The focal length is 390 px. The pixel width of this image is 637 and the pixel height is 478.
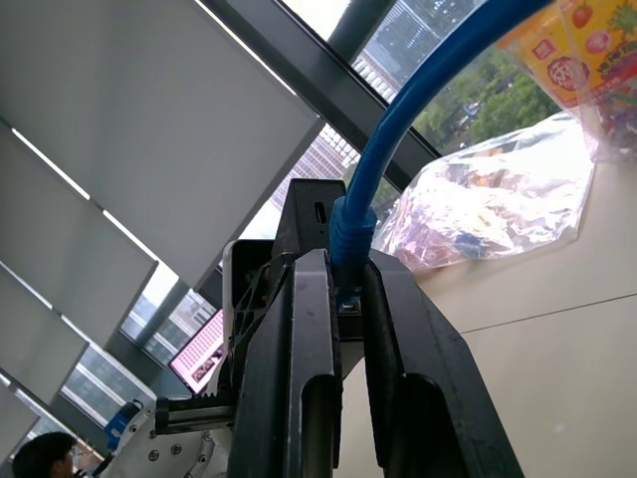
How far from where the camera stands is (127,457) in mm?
214

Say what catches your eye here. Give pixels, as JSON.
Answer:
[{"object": "cable", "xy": [398, 129]}]

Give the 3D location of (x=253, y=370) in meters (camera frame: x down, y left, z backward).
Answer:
(0.021, 0.009, -0.062)

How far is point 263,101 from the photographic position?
3.475ft

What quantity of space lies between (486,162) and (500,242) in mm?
129

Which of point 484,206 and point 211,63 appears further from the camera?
point 211,63

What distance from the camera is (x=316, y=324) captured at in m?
0.067

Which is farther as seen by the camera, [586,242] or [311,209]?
[586,242]

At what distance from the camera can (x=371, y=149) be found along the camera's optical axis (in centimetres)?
7.5

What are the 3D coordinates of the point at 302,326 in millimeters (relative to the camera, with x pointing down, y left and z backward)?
(15, 2, -67)

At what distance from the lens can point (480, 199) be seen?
0.483 m

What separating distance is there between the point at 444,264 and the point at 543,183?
0.151 meters

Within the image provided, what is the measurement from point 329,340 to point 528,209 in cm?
43.3

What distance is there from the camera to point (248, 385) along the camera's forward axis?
0.060 m

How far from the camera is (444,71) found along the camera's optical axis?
0.209 ft

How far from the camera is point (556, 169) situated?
16.91 inches

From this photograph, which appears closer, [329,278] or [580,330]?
[329,278]

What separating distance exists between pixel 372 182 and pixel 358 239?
14 mm
